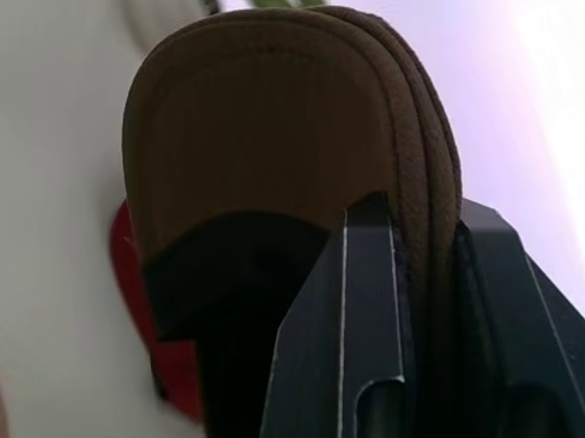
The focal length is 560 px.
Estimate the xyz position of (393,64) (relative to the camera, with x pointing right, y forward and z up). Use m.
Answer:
(0.017, 0.088, 0.025)

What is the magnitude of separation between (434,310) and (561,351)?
0.017m

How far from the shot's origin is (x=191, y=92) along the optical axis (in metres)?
0.132

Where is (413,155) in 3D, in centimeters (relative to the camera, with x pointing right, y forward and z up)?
(1.8, 7.9, 0.9)

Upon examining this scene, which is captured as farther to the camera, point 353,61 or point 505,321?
point 353,61

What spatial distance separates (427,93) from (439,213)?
0.82 inches

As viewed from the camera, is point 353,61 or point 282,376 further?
point 353,61

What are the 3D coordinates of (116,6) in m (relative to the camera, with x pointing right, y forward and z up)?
(-0.205, 0.643, 0.249)

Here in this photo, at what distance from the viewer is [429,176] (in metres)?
0.079

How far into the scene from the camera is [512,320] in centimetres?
6.3

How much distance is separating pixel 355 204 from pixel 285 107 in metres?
0.044

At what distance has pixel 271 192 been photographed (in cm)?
13.2

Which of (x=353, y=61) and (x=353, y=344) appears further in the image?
(x=353, y=61)

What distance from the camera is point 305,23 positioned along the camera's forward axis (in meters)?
0.104

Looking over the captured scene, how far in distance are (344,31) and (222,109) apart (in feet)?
0.141

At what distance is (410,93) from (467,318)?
0.036 metres

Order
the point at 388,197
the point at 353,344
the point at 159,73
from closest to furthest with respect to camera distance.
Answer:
the point at 353,344
the point at 388,197
the point at 159,73

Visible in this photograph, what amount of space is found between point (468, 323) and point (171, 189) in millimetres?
98

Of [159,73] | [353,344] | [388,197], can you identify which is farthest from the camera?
[159,73]

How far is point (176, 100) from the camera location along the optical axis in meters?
0.135

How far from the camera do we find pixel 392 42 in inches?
3.61

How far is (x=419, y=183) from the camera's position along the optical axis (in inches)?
3.05

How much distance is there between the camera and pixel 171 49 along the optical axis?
5.05 inches
